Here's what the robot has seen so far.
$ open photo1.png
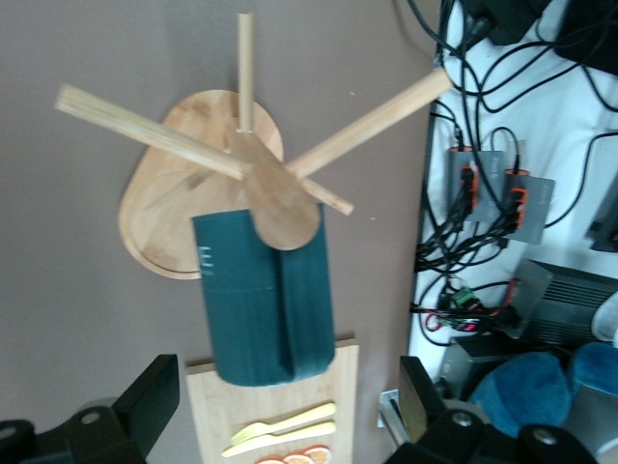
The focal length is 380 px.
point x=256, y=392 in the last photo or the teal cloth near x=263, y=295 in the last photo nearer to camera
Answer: The teal cloth near x=263, y=295 in the last photo is closer to the camera.
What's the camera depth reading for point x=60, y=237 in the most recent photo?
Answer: 394 millimeters from the camera.
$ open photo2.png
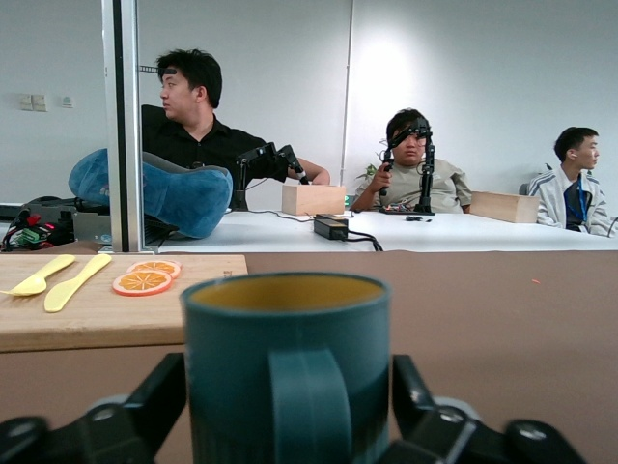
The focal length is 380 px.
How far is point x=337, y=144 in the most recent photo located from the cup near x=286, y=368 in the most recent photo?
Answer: I get 3202 millimeters.
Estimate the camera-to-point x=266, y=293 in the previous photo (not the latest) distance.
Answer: I'd estimate 185 millimeters.
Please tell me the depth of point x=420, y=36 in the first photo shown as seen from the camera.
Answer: Around 412 millimeters.
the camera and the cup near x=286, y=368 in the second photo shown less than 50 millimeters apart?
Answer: No
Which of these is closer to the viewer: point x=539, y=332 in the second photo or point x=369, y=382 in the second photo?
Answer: Pretty sure it's point x=369, y=382 in the second photo.
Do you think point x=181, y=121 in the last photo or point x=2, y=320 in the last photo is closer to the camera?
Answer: The nearer one is point x=2, y=320 in the last photo.
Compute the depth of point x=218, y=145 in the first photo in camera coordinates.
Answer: Roughly 391 millimeters from the viewpoint.
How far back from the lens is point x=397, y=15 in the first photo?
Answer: Roughly 398 millimeters from the viewpoint.
